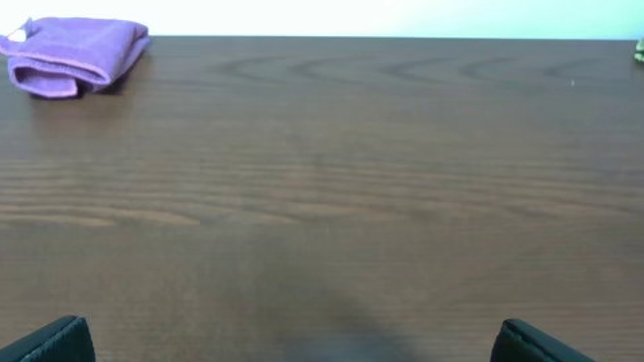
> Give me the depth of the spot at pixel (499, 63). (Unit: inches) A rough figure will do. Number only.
23
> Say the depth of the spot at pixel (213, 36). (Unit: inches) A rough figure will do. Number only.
23
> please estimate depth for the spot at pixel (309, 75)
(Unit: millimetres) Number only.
509
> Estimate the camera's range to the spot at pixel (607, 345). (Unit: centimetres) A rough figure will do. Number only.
27
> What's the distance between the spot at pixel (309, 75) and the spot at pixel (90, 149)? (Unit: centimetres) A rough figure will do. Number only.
25
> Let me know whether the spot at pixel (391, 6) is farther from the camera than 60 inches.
No
